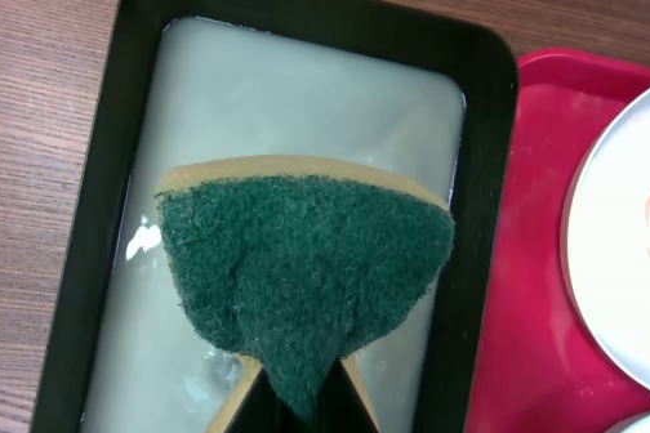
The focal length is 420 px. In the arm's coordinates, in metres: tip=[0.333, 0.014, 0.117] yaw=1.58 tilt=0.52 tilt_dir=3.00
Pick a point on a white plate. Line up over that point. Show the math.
White plate: pixel (641, 224)
Going straight down, the gripper lands at: (300, 381)
Error right in the image: about 0.209 m
Error up in the image: about 0.050 m
Image right, in the arm's axes = (cos(yaw), sin(yaw)) = (cos(1.58), sin(1.58)) = (-0.009, 1.000)
Image up, in the arm's axes = (-sin(yaw), cos(yaw)) = (-1.000, -0.009)
Move = error right * image right + error up * image up = 0.209 * (-0.009, 1.000) + 0.050 * (-1.000, -0.009) = (-0.052, 0.209) m
Goal = tip + move = (0.333, 0.014) + (-0.052, 0.209) = (0.281, 0.223) m
Distance to move = sqrt((-0.052)^2 + 0.209^2) = 0.215 m
Already lined up (within 0.02 m)? 0.215 >= 0.02, so no
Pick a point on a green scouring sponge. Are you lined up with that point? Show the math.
Green scouring sponge: pixel (308, 237)
Going straight down, the gripper lands at: (300, 381)
Error right in the image: about -0.001 m
Error up in the image: about 0.032 m
Image right, in the arm's axes = (cos(yaw), sin(yaw)) = (cos(1.58), sin(1.58)) = (-0.009, 1.000)
Image up, in the arm's axes = (-sin(yaw), cos(yaw)) = (-1.000, -0.009)
Move = error right * image right + error up * image up = -0.001 * (-0.009, 1.000) + 0.032 * (-1.000, -0.009) = (-0.032, -0.001) m
Goal = tip + move = (0.333, 0.014) + (-0.032, -0.001) = (0.301, 0.013) m
Distance to move = sqrt((-0.032)^2 + (-0.001)^2) = 0.032 m
Lined up (within 0.02 m)? 0.032 >= 0.02, so no
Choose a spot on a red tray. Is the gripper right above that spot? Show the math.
Red tray: pixel (552, 394)
Going straight down, the gripper lands at: (300, 381)
Error right in the image: about 0.156 m
Error up in the image: about -0.048 m
Image right, in the arm's axes = (cos(yaw), sin(yaw)) = (cos(1.58), sin(1.58)) = (-0.009, 1.000)
Image up, in the arm's axes = (-sin(yaw), cos(yaw)) = (-1.000, -0.009)
Move = error right * image right + error up * image up = 0.156 * (-0.009, 1.000) + (-0.048) * (-1.000, -0.009) = (0.047, 0.156) m
Goal = tip + move = (0.333, 0.014) + (0.047, 0.156) = (0.380, 0.170) m
Distance to move = sqrt(0.047^2 + 0.156^2) = 0.163 m
Lined up (within 0.02 m)? 0.163 >= 0.02, so no
